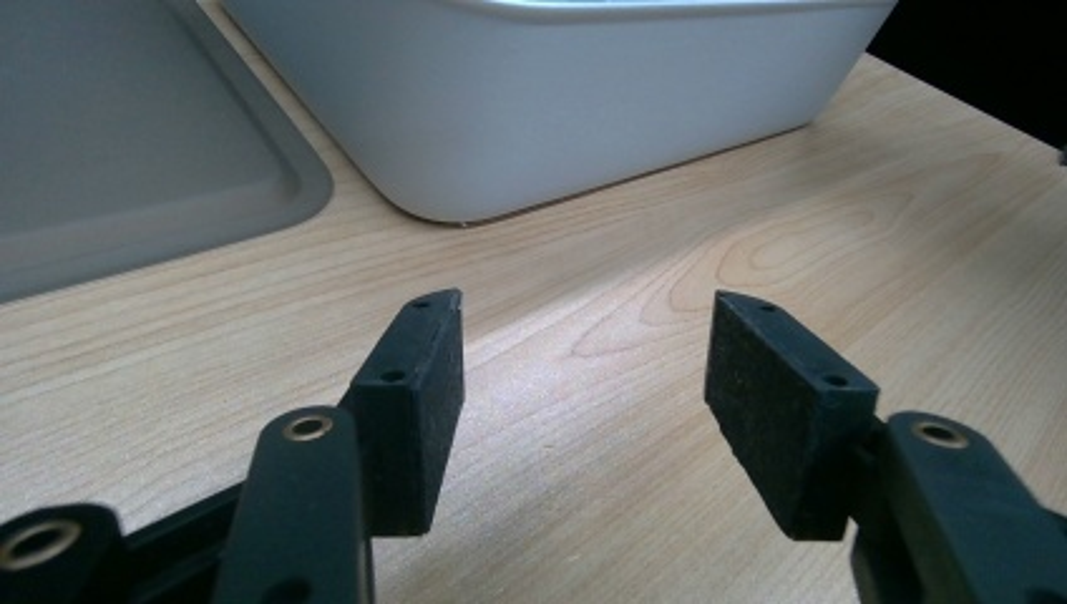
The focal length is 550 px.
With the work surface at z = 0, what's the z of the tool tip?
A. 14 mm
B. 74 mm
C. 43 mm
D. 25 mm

C. 43 mm

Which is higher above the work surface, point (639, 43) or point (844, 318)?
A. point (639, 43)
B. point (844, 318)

A. point (639, 43)

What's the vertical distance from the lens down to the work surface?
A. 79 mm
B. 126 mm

B. 126 mm

